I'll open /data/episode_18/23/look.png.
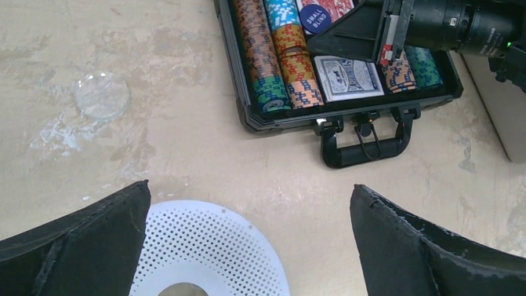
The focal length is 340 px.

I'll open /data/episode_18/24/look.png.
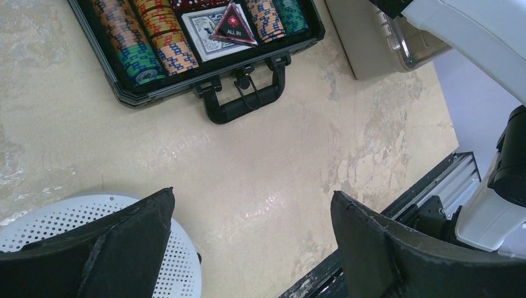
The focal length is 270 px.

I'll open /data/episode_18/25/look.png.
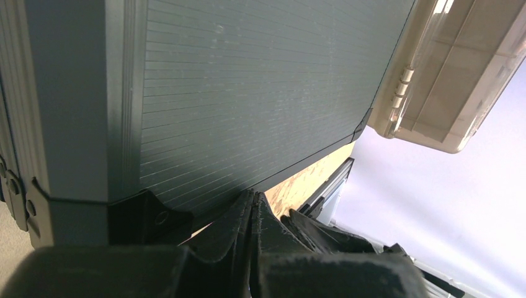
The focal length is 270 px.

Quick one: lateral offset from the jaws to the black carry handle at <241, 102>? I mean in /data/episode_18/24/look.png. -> Left 2.8 cm.
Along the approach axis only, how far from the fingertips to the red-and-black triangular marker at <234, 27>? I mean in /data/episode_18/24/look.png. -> 29.3 cm.
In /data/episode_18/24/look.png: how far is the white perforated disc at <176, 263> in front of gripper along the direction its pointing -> 1.7 cm.
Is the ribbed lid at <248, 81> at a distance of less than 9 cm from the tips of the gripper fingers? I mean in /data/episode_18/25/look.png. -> Yes.
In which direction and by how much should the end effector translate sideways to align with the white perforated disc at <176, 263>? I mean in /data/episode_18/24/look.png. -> Left 8.7 cm.
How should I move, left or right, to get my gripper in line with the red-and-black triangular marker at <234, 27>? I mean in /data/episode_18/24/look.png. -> Left.
